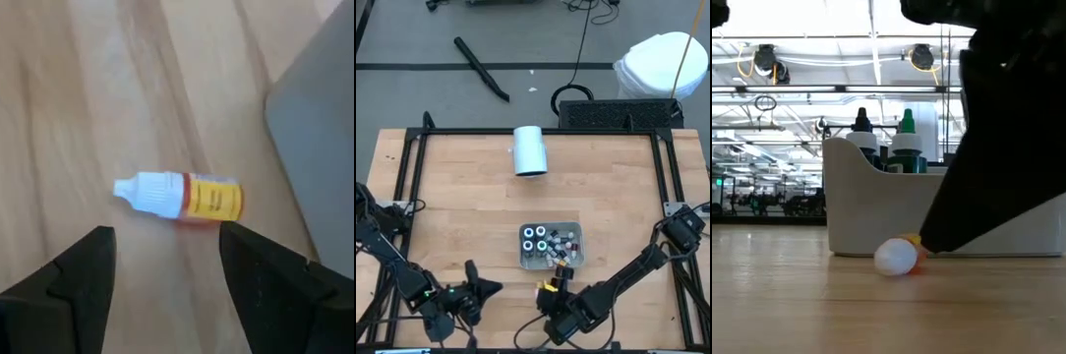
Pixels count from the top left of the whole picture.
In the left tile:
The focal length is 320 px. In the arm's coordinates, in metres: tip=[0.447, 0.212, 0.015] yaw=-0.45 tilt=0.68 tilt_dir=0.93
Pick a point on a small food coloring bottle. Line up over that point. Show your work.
Small food coloring bottle: at (181, 198)
Spot straight below the gripper: (158, 238)
Error right in the picture ~ 0.006 m
Error up in the picture ~ 0.013 m
Picture right, in the arm's axes = (cos(yaw), sin(yaw)) = (cos(-0.45), sin(-0.45)) = (0.900, -0.435)
Picture up, in the arm's axes = (-sin(yaw), cos(yaw)) = (0.435, 0.900)
Move = error right * picture right + error up * picture up = 0.006 * (0.900, -0.435) + 0.013 * (0.435, 0.900) = (0.011, 0.009) m
New position = tip + move = (0.447, 0.212) + (0.011, 0.009) = (0.458, 0.221) m
Distance to move = sqrt(0.011**2 + 0.009**2) = 0.014 m
Lined up before moving (within 0.02 m)? 0.014 < 0.02, so yes
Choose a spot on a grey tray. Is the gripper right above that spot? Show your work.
Grey tray: at (343, 129)
Spot straight below the gripper: (158, 238)
Error right in the picture ~ 0.054 m
Error up in the picture ~ 0.031 m
Picture right, in the arm's axes = (cos(yaw), sin(yaw)) = (cos(-0.45), sin(-0.45)) = (0.900, -0.435)
Picture up, in the arm's axes = (-sin(yaw), cos(yaw)) = (0.435, 0.900)
Move = error right * picture right + error up * picture up = 0.054 * (0.900, -0.435) + 0.031 * (0.435, 0.900) = (0.062, 0.004) m
New position = tip + move = (0.447, 0.212) + (0.062, 0.004) = (0.509, 0.216) m
Distance to move = sqrt(0.062**2 + 0.004**2) = 0.062 m
Lined up (within 0.02 m)? 0.062 >= 0.02, so no
